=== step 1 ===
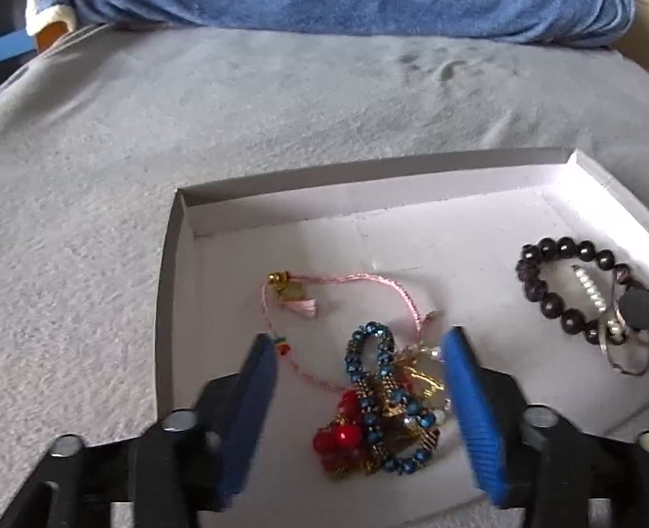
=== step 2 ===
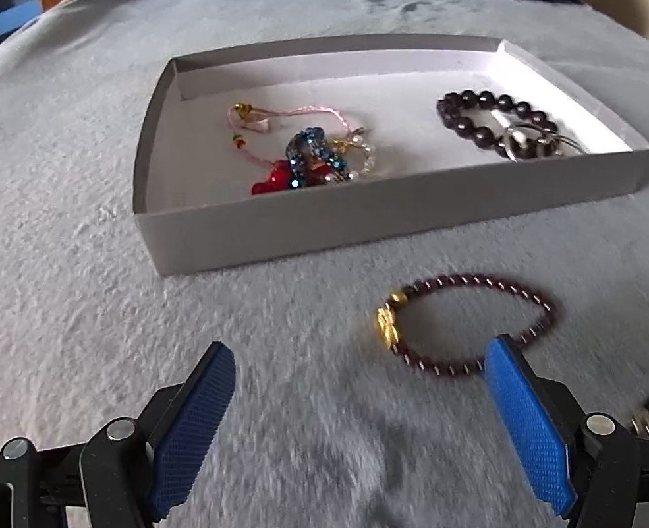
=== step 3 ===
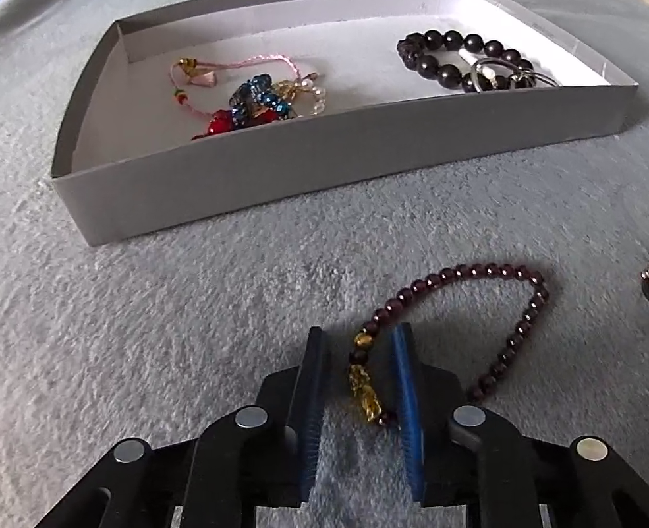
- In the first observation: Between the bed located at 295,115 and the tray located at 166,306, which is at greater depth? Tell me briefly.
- The bed is farther.
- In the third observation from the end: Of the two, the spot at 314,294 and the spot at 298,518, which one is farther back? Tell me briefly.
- The spot at 314,294 is further away.
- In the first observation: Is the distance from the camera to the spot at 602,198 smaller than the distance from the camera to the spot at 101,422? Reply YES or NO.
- NO
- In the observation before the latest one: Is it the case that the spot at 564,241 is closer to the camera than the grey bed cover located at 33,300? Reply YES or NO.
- NO
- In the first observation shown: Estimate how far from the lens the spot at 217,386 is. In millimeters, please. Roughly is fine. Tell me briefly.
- 90 millimeters.
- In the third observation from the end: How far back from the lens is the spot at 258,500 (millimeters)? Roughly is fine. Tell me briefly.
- Around 136 millimeters.
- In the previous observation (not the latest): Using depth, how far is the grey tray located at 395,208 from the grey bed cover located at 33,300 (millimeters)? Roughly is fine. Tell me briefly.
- 175 millimeters
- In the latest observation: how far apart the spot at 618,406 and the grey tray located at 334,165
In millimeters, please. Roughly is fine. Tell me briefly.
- About 132 millimeters, straight-line.
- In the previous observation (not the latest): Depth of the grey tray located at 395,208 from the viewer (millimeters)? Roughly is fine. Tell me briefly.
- 168 millimeters or so.
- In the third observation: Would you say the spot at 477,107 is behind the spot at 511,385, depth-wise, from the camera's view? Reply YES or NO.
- YES
